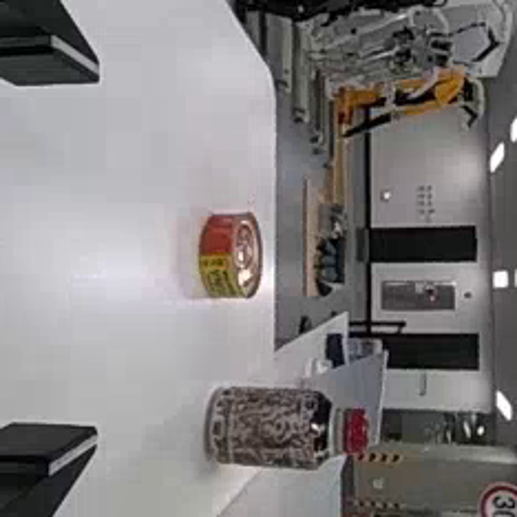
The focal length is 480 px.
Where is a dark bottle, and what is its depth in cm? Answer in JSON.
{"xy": [277, 427], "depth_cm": 39.9}
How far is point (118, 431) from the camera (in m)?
0.294
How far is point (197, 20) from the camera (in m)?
0.413
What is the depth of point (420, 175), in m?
10.737
